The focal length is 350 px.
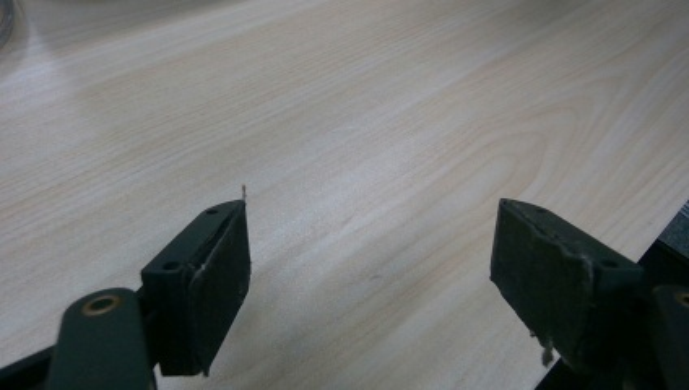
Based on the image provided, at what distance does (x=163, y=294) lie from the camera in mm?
61

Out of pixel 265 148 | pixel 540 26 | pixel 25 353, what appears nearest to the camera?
pixel 25 353

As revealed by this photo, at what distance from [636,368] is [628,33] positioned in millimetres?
248

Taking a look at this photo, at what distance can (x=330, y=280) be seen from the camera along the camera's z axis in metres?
0.120

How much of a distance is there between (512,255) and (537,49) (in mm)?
165

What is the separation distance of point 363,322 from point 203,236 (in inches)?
2.55

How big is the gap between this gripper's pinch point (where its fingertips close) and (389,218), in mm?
23

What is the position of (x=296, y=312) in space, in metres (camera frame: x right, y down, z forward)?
(-0.015, 0.038, 0.113)

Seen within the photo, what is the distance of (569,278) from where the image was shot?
69 millimetres

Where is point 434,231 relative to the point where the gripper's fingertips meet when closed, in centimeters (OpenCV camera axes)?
(2.5, 0.6, 2.1)

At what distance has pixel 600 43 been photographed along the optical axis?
214mm

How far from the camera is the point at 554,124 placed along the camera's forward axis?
17.3 centimetres

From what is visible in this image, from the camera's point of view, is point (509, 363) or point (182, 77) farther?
point (182, 77)

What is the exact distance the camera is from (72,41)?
15.3 centimetres

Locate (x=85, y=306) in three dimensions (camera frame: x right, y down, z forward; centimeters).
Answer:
(-4.4, 1.9, 5.9)

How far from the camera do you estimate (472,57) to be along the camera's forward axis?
18.8 cm

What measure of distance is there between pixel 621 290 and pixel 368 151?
101mm

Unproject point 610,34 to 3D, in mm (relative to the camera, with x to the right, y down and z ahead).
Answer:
(166, -101, 219)

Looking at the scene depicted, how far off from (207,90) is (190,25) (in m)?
0.043

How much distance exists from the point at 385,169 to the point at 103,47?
0.135 m

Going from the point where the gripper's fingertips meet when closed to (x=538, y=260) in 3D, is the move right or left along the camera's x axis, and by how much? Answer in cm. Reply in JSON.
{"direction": "right", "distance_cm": 3.3}

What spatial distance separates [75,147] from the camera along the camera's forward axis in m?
0.130

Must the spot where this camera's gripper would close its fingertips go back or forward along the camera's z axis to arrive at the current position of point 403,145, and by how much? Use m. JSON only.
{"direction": "forward", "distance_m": 0.039}

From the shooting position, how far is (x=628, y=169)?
0.166 m

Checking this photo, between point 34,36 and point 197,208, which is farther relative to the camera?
point 34,36

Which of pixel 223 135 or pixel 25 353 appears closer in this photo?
pixel 25 353

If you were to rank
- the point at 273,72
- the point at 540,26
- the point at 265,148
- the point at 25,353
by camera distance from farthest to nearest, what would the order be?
the point at 540,26 → the point at 273,72 → the point at 265,148 → the point at 25,353
